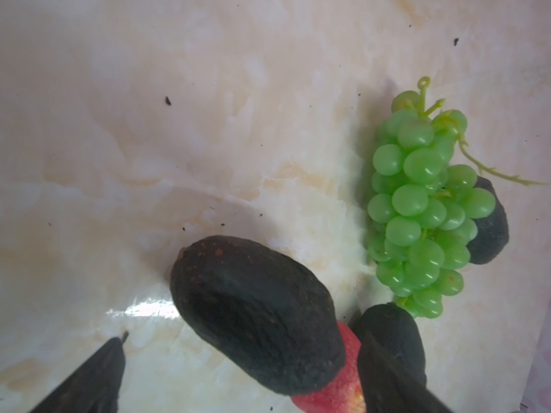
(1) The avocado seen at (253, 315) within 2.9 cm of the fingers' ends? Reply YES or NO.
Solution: YES
